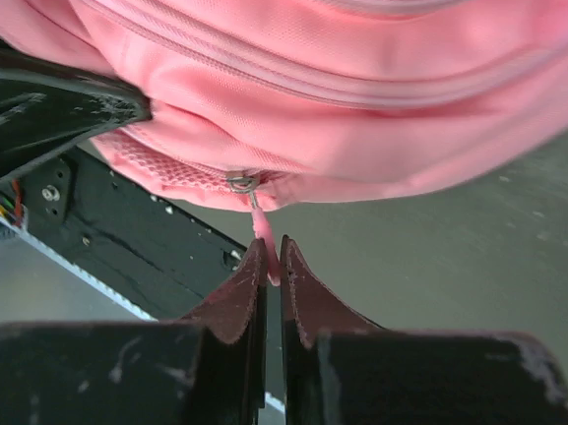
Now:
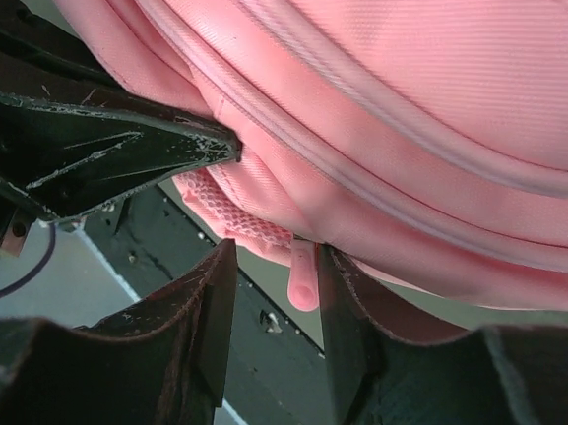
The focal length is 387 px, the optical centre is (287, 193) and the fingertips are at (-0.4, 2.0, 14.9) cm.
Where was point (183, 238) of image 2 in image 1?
[136, 206]
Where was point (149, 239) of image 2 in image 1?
[100, 217]
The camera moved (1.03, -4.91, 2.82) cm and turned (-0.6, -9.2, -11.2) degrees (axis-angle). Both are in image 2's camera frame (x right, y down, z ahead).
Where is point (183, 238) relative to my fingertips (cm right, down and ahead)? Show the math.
Match in image 1: (136, 206)
Lens distortion: small
Without the rotation = (136, 206) rotated by (0.6, 9.2, 11.2) degrees = (204, 179)
Disparity in y = 179 - 238 = -59 px
Pixels from centre = 179 - 193 = -14 px
Depth = (focal length · move down - pixels from centre · move ahead) / disparity = (387 · (-4.91) - (-14) · 2.82) / (-59) = (-1900.17 - (-39.48)) / (-59) = -1860.69 / (-59) = 31.5 cm
Right of the camera = (x - centre x) · depth / focal length = (183 - 287) · 31.5 / 387 = -8.5 cm
Down from the camera = (y - centre y) · depth / focal length = (238 - 193) · 31.5 / 387 = 3.7 cm
Offset = (right, down, depth) - fingertips = (-8.5, 3.7, 31.5) - (-0.4, 2.0, 14.9) = (-8.1, 1.7, 16.6) cm
Is that point where the fingertips would close? no
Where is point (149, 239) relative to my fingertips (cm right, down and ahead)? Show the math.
Match in image 1: (100, 217)
Lens distortion: small
Without the rotation = (100, 217) rotated by (0.6, 9.2, 11.2) degrees = (171, 183)
Disparity in y = 183 - 239 = -56 px
Pixels from centre = 183 - 193 = -10 px
Depth = (focal length · move down - pixels from centre · move ahead) / disparity = (387 · (-4.91) - (-10) · 2.82) / (-56) = (-1900.17 - (-28.2)) / (-56) = -1871.97 / (-56) = 33.4 cm
Right of the camera = (x - centre x) · depth / focal length = (149 - 287) · 33.4 / 387 = -11.9 cm
Down from the camera = (y - centre y) · depth / focal length = (239 - 193) · 33.4 / 387 = 4.0 cm
Offset = (right, down, depth) - fingertips = (-11.9, 4.0, 33.4) - (-0.4, 2.0, 14.9) = (-11.5, 2.0, 18.5) cm
Is that point where the fingertips would close? no
